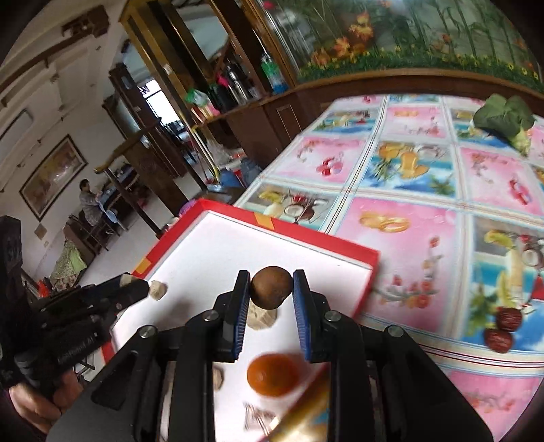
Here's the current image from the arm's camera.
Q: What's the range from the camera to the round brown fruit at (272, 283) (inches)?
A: 4.3 in
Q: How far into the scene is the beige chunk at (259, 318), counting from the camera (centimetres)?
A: 15.2 cm
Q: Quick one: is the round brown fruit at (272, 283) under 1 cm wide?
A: Nope
